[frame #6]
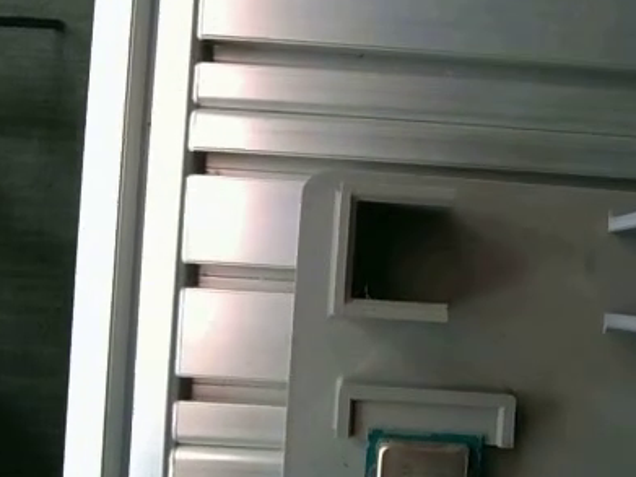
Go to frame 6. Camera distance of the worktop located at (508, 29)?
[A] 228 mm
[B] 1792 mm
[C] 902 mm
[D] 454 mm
[A]
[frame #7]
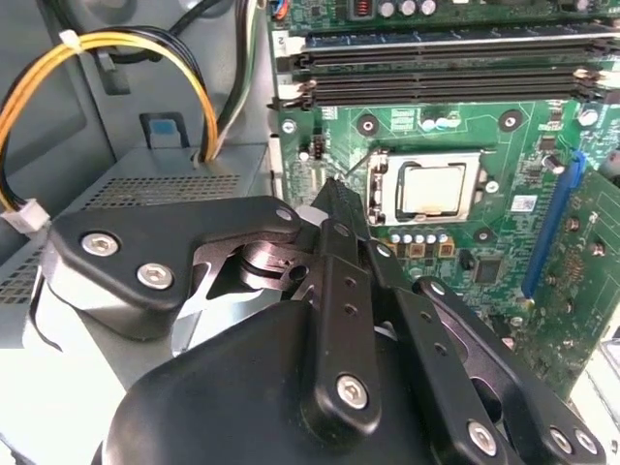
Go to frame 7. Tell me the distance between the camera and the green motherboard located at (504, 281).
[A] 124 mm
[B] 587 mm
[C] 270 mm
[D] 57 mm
[C]
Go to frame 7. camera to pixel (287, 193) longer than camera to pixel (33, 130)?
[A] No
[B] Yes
[B]
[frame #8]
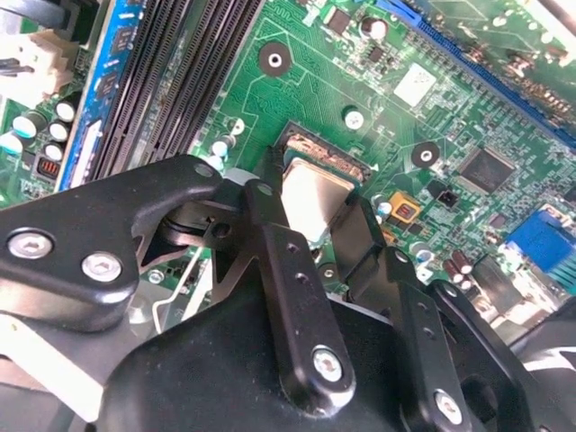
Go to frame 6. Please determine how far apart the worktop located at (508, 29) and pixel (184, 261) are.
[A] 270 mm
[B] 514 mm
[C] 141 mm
[C]
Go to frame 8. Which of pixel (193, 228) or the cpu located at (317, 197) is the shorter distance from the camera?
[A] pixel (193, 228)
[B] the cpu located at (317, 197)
[A]
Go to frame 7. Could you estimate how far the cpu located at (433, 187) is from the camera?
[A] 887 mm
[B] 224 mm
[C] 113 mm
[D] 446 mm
[B]
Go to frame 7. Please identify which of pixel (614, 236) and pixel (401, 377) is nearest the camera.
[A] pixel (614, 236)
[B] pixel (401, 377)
[B]
